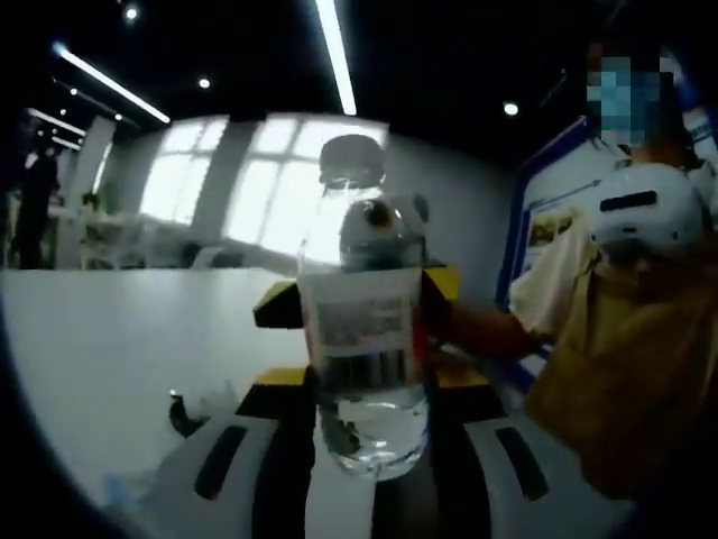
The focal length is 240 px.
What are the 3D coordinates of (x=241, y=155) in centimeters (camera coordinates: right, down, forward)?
(-165.4, -141.0, 257.8)

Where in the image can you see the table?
(101, 348)

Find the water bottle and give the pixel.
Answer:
(366, 337)

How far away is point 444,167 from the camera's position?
8.105 feet

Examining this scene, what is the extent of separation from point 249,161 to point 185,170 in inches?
50.38

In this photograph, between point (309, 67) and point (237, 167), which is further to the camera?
point (237, 167)

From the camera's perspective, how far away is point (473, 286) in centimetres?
243.3

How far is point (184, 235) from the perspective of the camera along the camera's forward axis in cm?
202.6

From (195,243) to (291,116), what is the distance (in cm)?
196.2

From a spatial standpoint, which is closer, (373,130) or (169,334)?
(169,334)

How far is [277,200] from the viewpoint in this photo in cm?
256.0

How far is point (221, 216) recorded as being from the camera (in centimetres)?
258.0

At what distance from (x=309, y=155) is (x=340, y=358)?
2.87 meters

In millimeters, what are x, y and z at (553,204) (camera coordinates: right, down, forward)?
(1643, -517, 1596)

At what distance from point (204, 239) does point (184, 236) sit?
46.2cm

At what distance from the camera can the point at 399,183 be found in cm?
249.4

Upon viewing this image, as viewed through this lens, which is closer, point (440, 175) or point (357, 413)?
point (357, 413)

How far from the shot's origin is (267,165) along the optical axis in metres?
2.57

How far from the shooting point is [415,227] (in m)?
0.20
